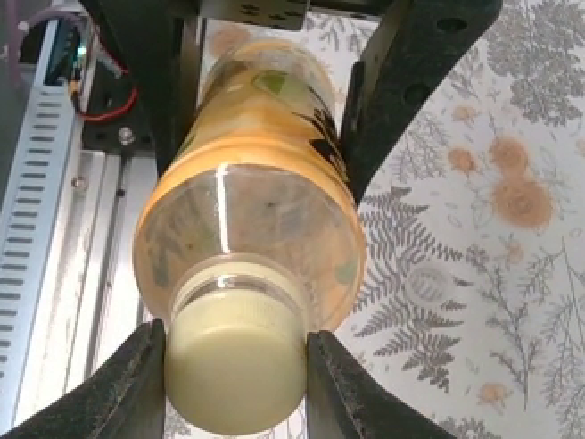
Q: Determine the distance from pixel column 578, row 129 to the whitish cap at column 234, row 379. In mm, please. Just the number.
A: 520
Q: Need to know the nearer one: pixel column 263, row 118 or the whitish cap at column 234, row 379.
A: whitish cap at column 234, row 379
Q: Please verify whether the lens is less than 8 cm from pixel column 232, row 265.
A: no
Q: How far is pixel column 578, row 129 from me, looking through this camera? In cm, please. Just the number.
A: 58.5
